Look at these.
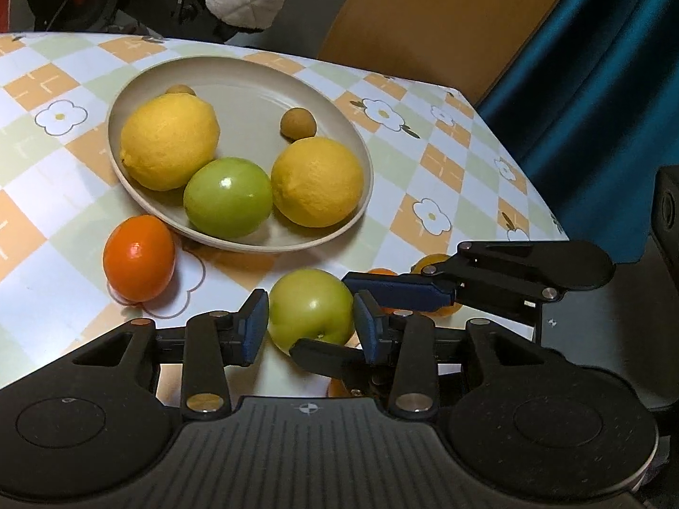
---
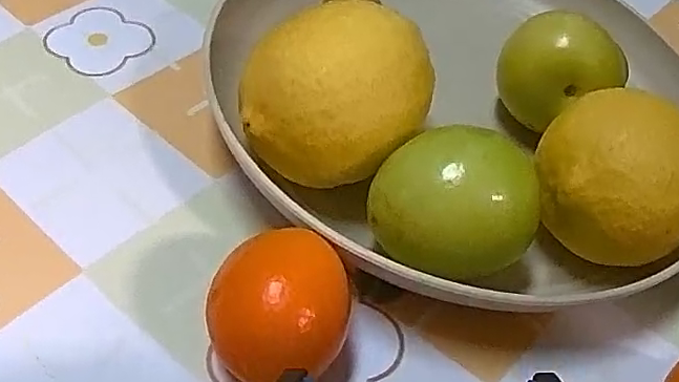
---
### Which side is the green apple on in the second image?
Right

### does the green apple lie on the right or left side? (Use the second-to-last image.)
Left

